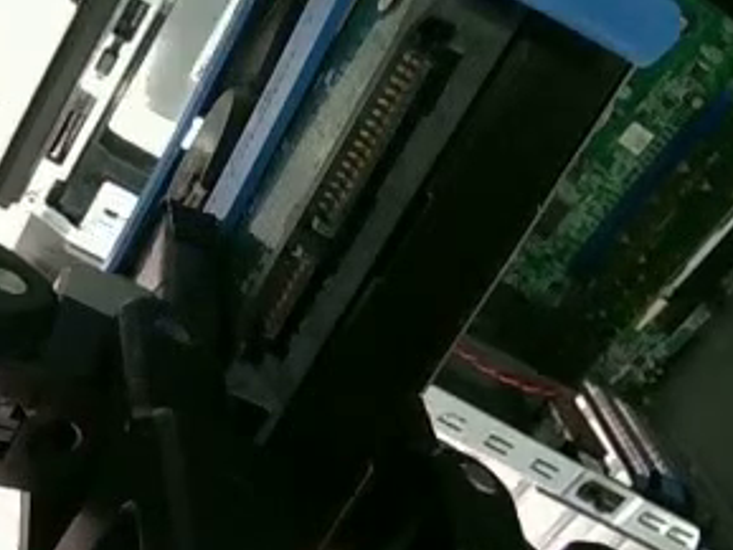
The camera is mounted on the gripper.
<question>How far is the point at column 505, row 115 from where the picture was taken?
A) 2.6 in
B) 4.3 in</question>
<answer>B</answer>
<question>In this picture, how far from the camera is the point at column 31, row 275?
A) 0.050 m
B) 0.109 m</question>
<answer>B</answer>
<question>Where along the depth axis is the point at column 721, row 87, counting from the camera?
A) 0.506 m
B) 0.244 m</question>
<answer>A</answer>
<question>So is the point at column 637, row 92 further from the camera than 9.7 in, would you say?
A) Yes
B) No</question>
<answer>A</answer>
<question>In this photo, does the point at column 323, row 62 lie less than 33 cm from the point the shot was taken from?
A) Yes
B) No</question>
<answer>A</answer>
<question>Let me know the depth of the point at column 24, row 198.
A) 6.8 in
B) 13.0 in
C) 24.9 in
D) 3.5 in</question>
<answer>B</answer>
